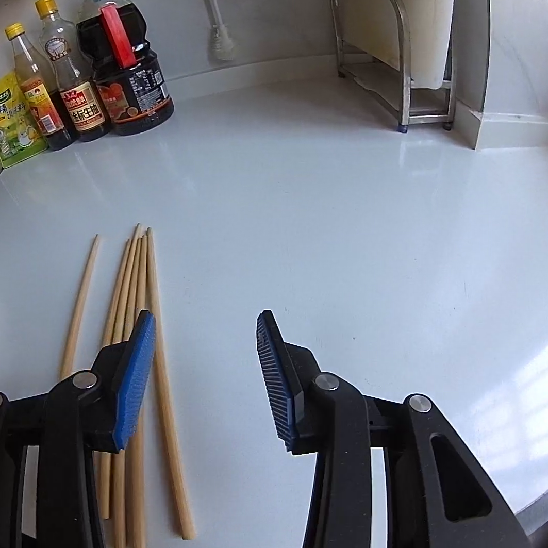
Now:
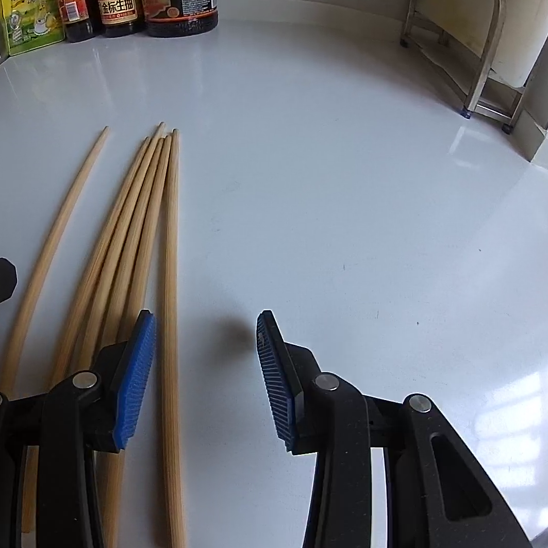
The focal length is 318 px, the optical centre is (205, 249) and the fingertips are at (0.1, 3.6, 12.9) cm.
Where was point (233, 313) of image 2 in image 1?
[221, 358]
